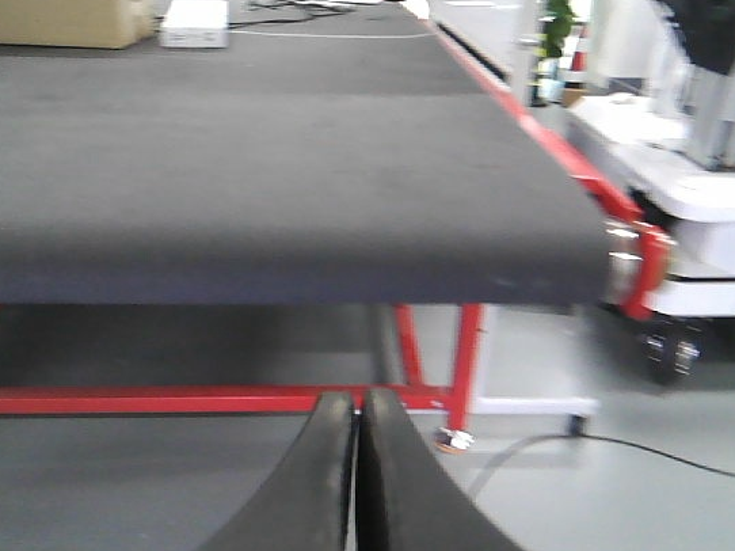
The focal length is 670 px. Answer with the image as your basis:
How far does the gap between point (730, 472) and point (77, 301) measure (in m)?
1.439

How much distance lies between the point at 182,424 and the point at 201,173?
0.925 meters

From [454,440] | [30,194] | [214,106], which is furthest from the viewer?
[454,440]

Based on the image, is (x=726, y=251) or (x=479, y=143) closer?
(x=479, y=143)

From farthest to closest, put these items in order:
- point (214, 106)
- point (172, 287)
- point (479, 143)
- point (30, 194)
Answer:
1. point (214, 106)
2. point (479, 143)
3. point (30, 194)
4. point (172, 287)

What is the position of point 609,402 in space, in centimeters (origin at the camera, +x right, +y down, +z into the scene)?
(60.8, 31.9, 170.4)

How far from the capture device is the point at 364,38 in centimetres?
173.4

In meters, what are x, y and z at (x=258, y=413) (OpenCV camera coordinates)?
(-0.252, 0.319, 1.553)

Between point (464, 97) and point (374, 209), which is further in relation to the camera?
point (464, 97)

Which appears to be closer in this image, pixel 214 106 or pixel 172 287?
pixel 172 287

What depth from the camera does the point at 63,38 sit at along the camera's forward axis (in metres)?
1.434

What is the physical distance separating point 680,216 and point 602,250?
1030 mm

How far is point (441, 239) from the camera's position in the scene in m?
0.641

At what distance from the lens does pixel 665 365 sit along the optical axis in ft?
5.938

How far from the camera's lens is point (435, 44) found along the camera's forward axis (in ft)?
5.426

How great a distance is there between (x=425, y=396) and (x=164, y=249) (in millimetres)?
943

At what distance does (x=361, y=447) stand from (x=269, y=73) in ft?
4.099

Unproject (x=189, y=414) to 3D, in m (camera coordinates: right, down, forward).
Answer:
(-0.412, 0.322, 1.555)

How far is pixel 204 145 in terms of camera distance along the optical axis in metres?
0.840

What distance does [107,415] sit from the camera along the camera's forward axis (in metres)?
1.539

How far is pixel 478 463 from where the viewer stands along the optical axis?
1.486m

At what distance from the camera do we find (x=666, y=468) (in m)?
1.500

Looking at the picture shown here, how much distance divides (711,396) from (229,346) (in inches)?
49.00
